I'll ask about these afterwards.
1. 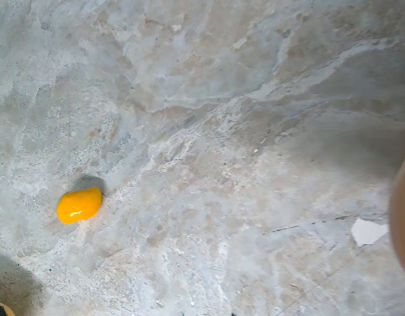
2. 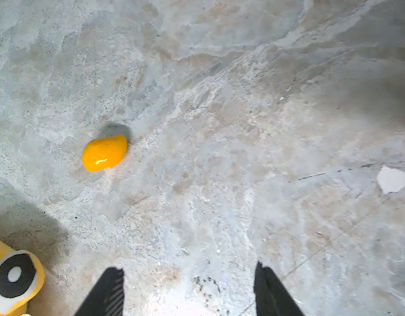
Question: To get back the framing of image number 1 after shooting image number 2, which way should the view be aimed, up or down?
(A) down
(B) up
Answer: B

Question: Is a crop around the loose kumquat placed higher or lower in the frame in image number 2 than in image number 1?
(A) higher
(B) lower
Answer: A

